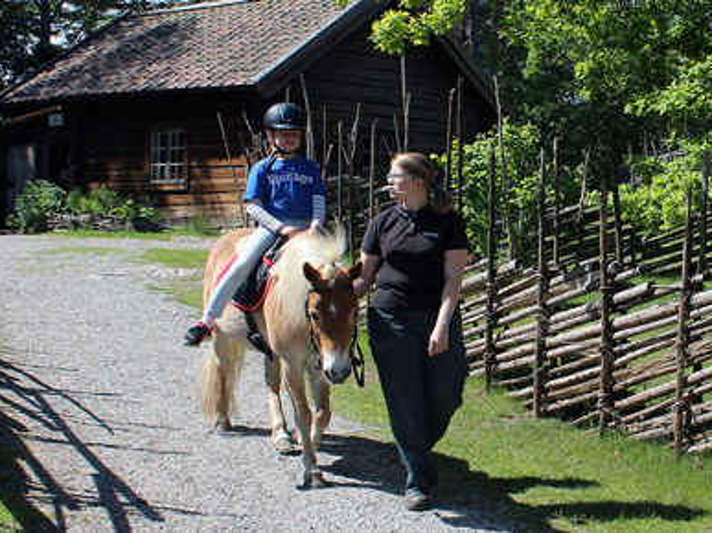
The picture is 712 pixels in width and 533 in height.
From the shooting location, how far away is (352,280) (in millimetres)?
4884

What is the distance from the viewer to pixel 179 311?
33.4ft

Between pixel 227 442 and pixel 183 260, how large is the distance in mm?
7928

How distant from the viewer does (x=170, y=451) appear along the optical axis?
569 centimetres

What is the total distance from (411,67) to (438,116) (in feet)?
4.23

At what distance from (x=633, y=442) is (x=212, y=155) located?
13925 millimetres

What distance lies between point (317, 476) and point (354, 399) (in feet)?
6.86

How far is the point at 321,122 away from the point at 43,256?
6.12m

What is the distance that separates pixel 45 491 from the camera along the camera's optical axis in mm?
4802

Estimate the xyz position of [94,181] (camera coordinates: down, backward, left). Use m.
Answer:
(-1.74, -20.98, 5.28)

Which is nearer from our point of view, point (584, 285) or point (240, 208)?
point (584, 285)

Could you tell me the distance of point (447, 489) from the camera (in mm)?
5265

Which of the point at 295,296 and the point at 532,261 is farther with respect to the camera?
the point at 532,261

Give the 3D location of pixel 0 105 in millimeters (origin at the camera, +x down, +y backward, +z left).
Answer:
(-3319, -21446, 7298)

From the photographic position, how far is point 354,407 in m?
7.04

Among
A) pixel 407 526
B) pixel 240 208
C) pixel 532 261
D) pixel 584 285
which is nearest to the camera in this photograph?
pixel 407 526

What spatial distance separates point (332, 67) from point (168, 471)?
47.2 ft

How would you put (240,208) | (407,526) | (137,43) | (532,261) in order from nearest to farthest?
1. (407,526)
2. (532,261)
3. (240,208)
4. (137,43)

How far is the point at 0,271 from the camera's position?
481 inches

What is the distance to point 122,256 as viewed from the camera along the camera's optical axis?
14105 millimetres

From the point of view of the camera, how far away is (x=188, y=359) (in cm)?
824

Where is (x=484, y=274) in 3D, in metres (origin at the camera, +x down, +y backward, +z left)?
(0.07, -8.01, -1.02)
